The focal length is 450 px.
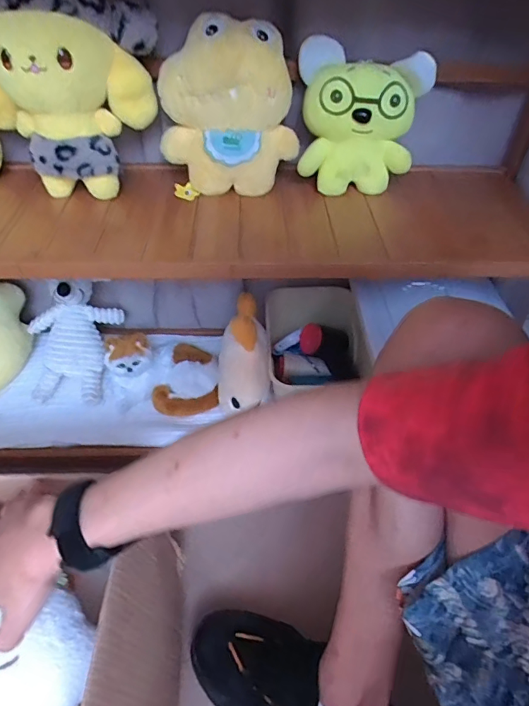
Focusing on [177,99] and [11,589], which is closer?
[11,589]

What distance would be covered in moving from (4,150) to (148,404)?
1.497 ft

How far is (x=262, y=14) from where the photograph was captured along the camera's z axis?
0.570 metres

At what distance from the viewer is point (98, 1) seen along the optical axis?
51.1cm

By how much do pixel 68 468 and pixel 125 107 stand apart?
0.573 m

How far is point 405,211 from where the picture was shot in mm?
633

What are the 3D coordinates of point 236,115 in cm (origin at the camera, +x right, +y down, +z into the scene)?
(-3.6, -30.0, 57.5)

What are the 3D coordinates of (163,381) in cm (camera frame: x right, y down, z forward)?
(-18.5, 5.3, 82.9)

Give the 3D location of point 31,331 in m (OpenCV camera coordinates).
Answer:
(-0.429, -0.039, 0.834)

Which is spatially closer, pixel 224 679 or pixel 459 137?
pixel 224 679

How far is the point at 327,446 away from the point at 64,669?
1.137ft

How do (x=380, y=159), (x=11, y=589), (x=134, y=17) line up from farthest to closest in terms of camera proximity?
(x=380, y=159) → (x=134, y=17) → (x=11, y=589)

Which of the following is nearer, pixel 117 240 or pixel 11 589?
pixel 11 589

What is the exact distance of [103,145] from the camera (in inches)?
23.56

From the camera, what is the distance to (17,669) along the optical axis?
398 millimetres

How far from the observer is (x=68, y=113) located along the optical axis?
568mm

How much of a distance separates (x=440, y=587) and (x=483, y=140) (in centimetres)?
70.1

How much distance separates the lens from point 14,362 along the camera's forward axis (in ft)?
2.765

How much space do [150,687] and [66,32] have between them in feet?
2.323

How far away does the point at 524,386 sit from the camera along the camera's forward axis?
22.2cm

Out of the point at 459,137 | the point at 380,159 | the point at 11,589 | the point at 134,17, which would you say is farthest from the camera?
the point at 459,137

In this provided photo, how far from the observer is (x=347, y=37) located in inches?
29.67

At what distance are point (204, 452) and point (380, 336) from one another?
0.446 metres
